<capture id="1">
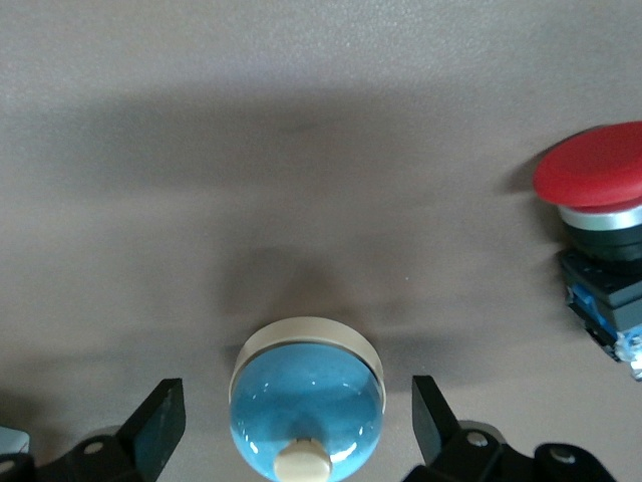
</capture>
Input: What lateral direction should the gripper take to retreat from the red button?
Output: left
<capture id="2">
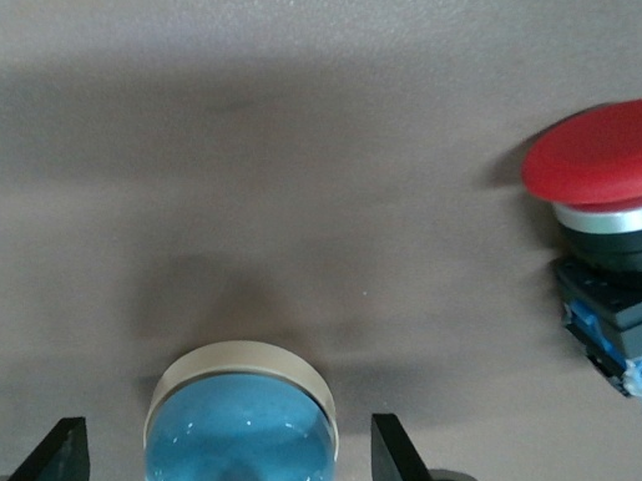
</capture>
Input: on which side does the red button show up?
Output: right
